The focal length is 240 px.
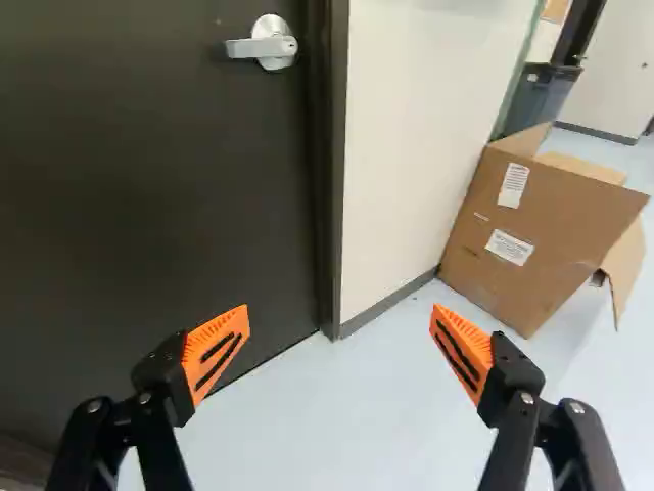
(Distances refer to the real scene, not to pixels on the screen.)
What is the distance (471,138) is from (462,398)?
90.1 centimetres

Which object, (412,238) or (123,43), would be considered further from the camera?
(412,238)

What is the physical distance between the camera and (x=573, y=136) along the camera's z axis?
358.0 centimetres

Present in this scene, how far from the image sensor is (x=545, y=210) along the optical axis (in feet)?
2.62

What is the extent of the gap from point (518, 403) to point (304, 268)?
71.9cm

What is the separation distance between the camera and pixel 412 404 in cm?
82.2

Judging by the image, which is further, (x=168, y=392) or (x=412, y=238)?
(x=412, y=238)

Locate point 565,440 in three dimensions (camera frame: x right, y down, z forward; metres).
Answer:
(0.095, 0.077, 0.097)

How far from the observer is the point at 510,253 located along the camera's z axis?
3.068 ft

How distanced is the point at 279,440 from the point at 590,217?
1.15 m

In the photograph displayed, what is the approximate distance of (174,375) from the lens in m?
0.11

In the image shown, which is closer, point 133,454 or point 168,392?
point 168,392

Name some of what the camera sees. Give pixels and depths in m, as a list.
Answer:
- open cardboard box (548, 231): 0.811 m
- metal lever handle (250, 49): 0.376 m
- dark door (153, 193): 0.458 m
- floor (348, 431): 0.761 m
- pale wall (414, 132): 0.665 m

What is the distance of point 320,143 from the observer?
55.1cm

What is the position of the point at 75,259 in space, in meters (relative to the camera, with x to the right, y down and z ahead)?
(-0.478, 0.009, 0.437)

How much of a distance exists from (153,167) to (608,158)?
454.4cm

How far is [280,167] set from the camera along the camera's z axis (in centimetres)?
57.2

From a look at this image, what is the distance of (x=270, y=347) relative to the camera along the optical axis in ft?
2.95
